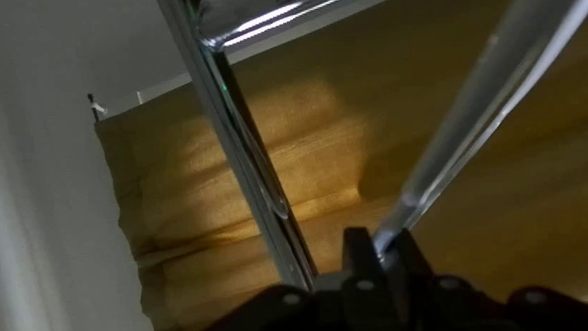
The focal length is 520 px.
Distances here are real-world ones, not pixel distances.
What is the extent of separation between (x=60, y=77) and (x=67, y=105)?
0.304ft

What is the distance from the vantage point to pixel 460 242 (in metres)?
1.35

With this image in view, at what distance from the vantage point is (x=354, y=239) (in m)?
0.16

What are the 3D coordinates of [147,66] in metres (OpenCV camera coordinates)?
(-0.446, -0.299, 1.590)

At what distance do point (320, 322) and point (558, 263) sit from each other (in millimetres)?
1352

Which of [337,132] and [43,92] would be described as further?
[43,92]

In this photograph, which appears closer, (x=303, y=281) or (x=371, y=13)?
(x=303, y=281)

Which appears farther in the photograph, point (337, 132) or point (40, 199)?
point (40, 199)

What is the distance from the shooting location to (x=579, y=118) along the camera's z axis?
1347mm

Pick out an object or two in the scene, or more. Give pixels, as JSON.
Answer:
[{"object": "hanger", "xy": [459, 137]}]

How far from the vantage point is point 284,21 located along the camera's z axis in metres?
0.30

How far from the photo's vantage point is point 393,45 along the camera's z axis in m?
1.39

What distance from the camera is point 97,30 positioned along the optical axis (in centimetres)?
163.4

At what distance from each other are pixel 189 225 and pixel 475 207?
0.77m

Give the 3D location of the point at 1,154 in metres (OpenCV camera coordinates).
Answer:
(-0.916, -0.035, 1.610)

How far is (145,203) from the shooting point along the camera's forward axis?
1.48 meters

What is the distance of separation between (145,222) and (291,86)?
559mm

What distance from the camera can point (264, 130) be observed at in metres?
1.45
